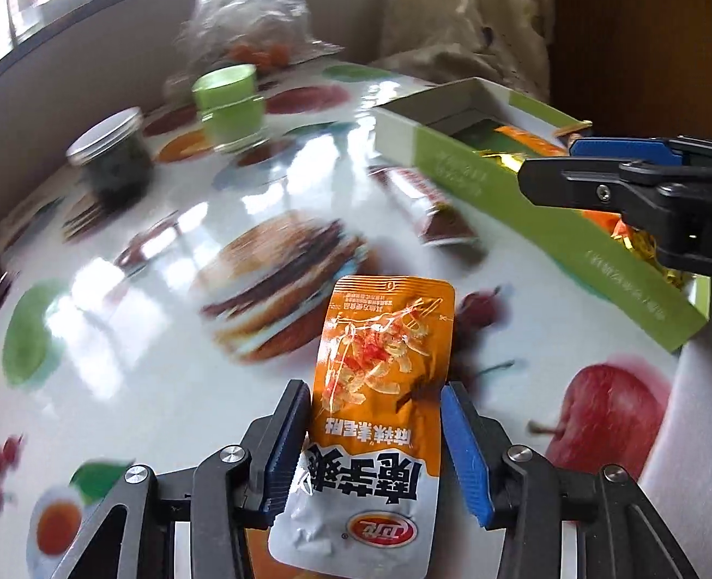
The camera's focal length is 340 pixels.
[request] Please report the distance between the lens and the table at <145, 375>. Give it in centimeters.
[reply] Its depth is about 13.3 cm.
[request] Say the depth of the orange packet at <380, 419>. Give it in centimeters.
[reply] It's about 10.9 cm away.
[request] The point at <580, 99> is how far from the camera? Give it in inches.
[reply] I'd say 24.9 in.
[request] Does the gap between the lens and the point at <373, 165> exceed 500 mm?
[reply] no
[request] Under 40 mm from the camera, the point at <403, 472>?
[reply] no
